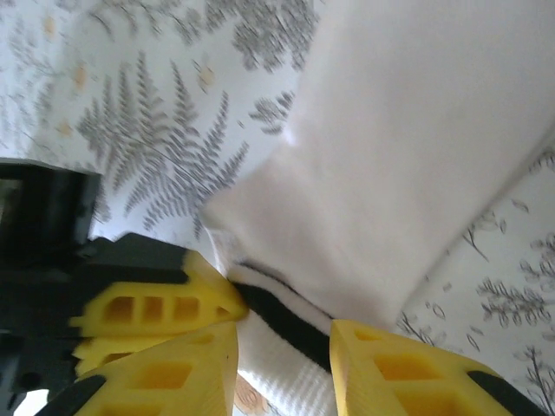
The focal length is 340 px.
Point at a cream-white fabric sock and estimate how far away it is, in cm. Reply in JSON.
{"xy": [425, 103], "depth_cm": 11.7}
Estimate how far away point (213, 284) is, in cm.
13.5
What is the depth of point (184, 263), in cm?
13.7
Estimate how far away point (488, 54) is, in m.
0.105
